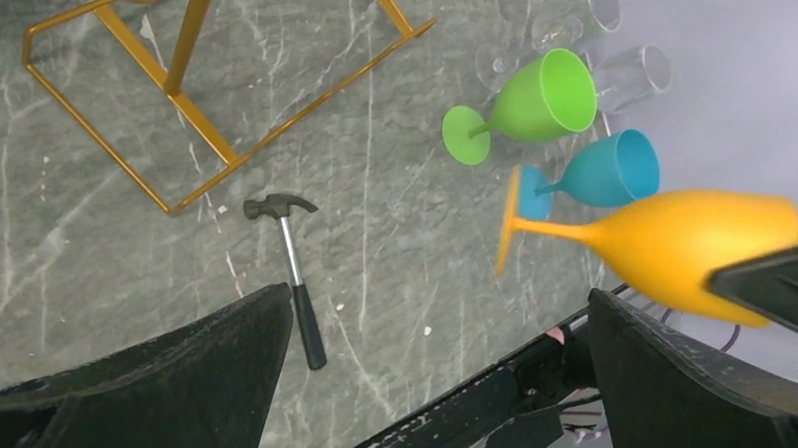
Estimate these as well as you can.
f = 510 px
> Would an arrow drawn from the gripper pointing toward the green goblet at (542, 103) aim to the right or left?
right
> Hit the green goblet at (542, 103) sideways toward the farthest side edge of the frame. Which way is that, left or right?
left
> Would telling the robot to swing its gripper leftward in the camera frame send it toward it or away from it, with respect to the small hammer at (276, 205)?
toward it
> Someone sees this photo directly on a screen. Which half, right or left, should they look at to find the small hammer at (276, 205)?
left
